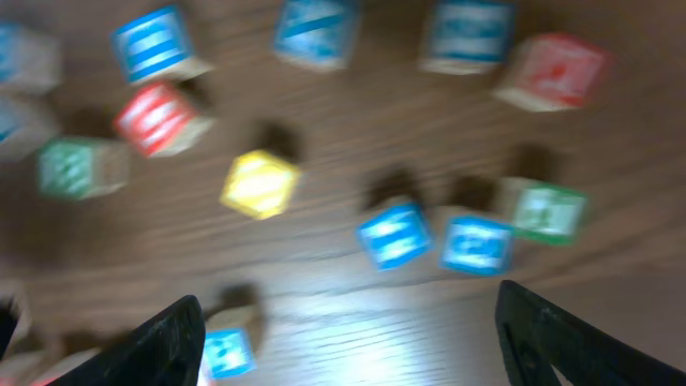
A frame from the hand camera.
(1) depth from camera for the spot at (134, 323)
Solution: 0.251 m
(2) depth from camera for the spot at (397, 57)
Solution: 0.210 m
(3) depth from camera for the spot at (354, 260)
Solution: 0.230 m
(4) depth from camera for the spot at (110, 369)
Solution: 0.061 m
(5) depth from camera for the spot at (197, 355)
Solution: 0.092 m
